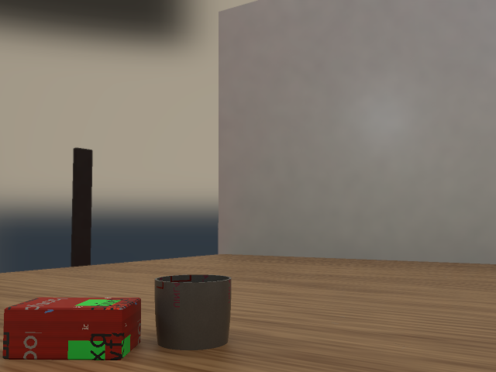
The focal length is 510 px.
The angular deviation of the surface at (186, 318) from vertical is 3 degrees.
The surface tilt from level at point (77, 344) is 90 degrees.
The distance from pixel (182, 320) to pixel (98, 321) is 4.0 cm.
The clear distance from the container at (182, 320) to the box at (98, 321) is 0.7 cm.
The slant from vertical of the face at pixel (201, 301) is 1 degree.
